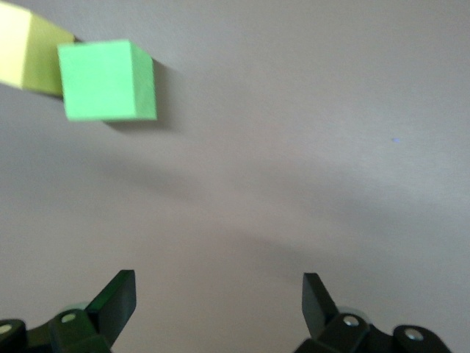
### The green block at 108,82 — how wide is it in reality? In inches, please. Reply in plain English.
Measured across, the green block at 108,82 comes to 3.1 inches.

